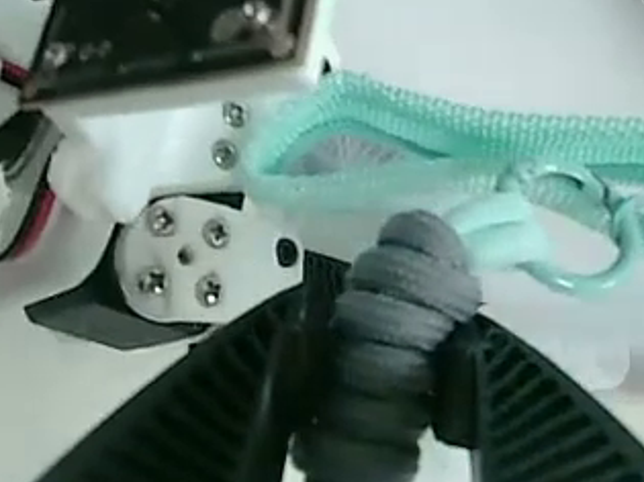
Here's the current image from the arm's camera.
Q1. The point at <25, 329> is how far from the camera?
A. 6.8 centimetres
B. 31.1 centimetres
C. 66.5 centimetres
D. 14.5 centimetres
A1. B

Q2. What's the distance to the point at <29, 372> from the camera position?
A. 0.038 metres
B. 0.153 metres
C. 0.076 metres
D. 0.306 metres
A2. D

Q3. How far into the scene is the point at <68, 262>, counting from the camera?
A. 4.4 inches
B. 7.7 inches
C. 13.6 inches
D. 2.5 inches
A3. B

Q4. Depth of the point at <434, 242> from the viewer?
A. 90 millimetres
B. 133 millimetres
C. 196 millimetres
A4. B

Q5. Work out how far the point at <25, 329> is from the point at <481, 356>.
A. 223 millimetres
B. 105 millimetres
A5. A

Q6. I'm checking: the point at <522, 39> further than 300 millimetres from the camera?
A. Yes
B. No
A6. A

